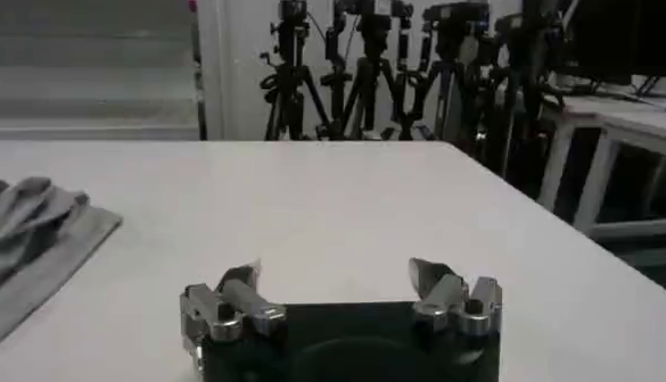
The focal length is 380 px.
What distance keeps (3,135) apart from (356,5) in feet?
3.295

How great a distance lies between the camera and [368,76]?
47.16 inches

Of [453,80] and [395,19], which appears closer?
[453,80]

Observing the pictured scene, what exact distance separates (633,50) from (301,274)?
4.678 feet

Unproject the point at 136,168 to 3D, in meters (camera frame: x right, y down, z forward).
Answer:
(-0.282, -0.032, 0.533)

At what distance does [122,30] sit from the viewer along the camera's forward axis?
1213mm

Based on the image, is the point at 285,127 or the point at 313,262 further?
the point at 285,127

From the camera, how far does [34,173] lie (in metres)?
0.499

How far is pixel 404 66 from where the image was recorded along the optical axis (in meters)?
1.312

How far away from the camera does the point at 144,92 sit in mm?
1294

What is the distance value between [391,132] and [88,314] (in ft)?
3.909

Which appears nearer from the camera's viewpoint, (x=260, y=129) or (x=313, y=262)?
(x=313, y=262)

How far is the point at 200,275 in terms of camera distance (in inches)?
12.04

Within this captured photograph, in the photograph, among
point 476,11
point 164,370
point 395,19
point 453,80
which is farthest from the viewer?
point 395,19

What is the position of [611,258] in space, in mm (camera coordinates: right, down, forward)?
(262, 63, 353)

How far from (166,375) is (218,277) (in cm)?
9.5

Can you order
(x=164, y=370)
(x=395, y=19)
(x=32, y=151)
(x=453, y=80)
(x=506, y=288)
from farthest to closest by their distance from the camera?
(x=395, y=19) > (x=453, y=80) > (x=32, y=151) > (x=506, y=288) > (x=164, y=370)

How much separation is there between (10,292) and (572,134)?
4.833 feet

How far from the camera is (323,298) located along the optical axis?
28.6 centimetres

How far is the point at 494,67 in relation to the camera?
4.195ft

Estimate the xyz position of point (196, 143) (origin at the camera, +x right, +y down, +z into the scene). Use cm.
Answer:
(-23.8, -8.2, 65.1)

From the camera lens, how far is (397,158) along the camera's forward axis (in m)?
0.616

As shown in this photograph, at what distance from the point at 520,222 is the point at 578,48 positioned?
133.0 centimetres
